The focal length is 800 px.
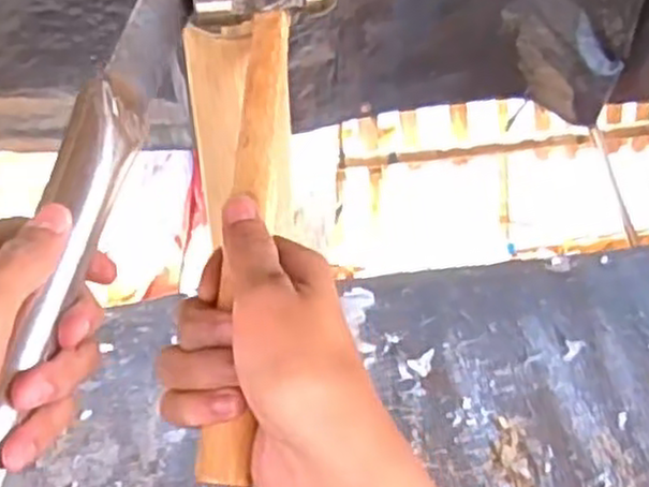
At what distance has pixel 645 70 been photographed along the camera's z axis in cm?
141.2

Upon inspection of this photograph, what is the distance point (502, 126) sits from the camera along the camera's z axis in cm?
158.7

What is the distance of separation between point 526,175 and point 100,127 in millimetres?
1513

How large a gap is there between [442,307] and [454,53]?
58.5 cm

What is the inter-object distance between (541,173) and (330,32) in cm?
66.9

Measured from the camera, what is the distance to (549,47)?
1.345 metres

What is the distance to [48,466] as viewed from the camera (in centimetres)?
83.5

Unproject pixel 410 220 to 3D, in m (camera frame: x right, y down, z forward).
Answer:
(0.186, -0.052, 1.774)

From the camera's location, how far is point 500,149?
63.67 inches

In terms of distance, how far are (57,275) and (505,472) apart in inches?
23.56

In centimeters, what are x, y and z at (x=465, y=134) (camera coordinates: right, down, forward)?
(28.0, -22.0, 161.7)

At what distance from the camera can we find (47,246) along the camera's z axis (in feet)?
1.058

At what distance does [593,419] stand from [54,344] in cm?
66.7

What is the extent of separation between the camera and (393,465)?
0.301 m

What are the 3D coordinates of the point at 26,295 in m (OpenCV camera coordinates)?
(-0.116, 0.020, 0.307)

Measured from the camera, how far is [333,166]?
5.048 ft

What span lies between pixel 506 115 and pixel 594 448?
2.895 ft

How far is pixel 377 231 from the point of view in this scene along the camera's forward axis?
1.806 meters
